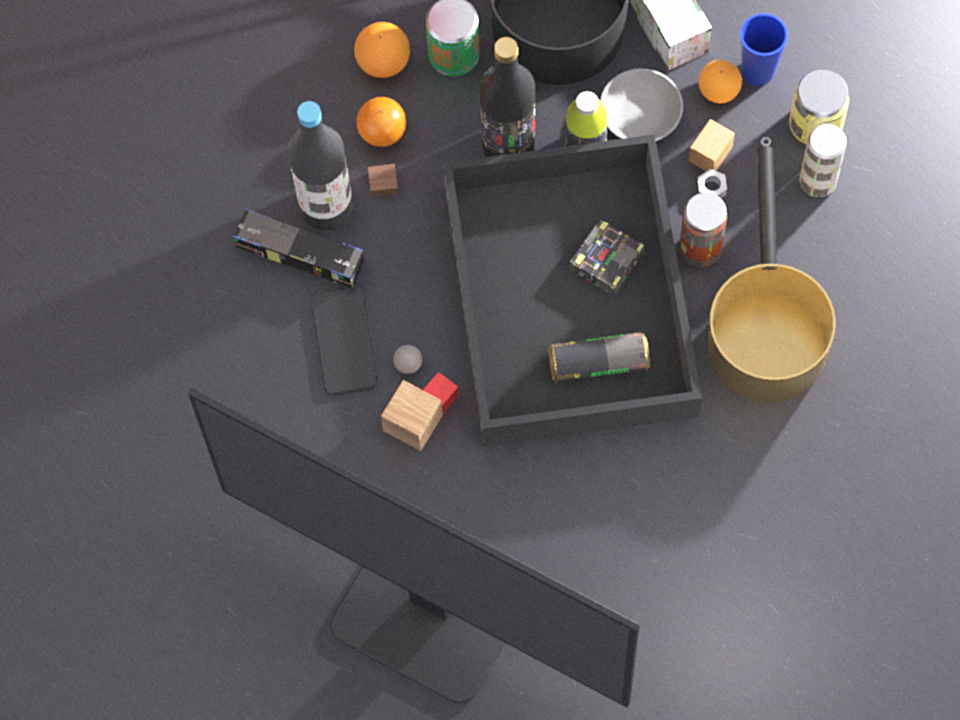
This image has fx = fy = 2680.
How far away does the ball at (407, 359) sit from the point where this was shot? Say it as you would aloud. Three hundred seventy centimetres.
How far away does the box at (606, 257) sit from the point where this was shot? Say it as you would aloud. Three hundred seventy-six centimetres.
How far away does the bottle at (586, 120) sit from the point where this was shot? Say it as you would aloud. Three hundred seventy-four centimetres.
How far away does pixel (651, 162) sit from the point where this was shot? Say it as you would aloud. Three hundred seventy-six centimetres.
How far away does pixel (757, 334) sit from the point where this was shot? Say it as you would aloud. Three hundred seventy-four centimetres.
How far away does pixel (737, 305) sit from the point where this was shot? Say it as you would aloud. Three hundred seventy-five centimetres.
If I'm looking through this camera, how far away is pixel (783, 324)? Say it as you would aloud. Three hundred seventy-four centimetres.
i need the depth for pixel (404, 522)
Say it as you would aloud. Three hundred twenty-two centimetres.
